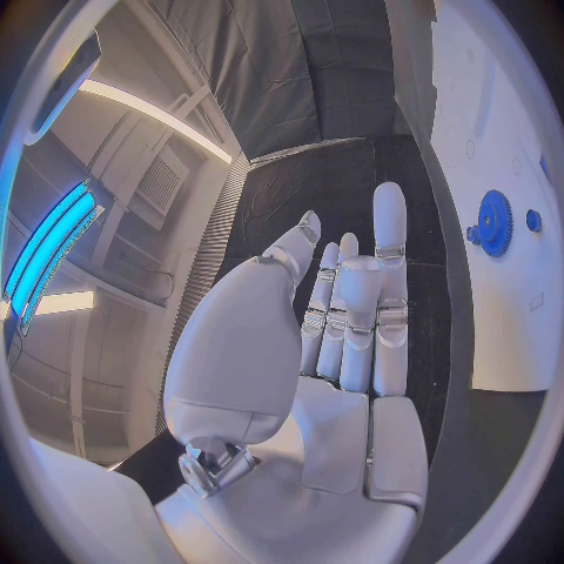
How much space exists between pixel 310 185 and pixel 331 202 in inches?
7.78

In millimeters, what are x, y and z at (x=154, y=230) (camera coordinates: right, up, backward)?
(-1372, 443, -1320)

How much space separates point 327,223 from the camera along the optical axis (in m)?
0.82

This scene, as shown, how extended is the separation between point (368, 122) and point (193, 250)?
1784 millimetres

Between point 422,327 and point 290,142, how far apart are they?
4.145 feet

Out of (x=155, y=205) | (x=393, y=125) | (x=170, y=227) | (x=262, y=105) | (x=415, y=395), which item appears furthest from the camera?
(x=170, y=227)

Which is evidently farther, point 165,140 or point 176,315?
point 176,315

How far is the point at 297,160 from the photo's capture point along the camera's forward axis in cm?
105.2

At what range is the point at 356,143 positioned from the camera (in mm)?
830

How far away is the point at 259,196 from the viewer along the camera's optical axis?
1.16 metres

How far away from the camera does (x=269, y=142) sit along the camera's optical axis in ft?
3.57

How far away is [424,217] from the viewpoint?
0.57m

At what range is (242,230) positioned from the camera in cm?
115.3

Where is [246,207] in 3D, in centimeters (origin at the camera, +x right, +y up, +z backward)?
(-31.2, 48.9, -120.7)

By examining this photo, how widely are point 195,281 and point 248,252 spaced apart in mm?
662

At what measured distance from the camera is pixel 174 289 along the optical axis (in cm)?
150.0

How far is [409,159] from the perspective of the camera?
636mm

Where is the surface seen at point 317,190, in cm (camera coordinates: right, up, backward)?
(19.8, 44.9, -89.7)

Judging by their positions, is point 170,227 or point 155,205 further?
point 170,227

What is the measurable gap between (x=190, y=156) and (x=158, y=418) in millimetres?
2364

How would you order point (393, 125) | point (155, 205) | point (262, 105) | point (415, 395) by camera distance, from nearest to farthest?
point (415, 395) → point (393, 125) → point (262, 105) → point (155, 205)

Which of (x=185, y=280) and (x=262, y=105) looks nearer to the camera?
(x=262, y=105)

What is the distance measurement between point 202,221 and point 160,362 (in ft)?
4.36
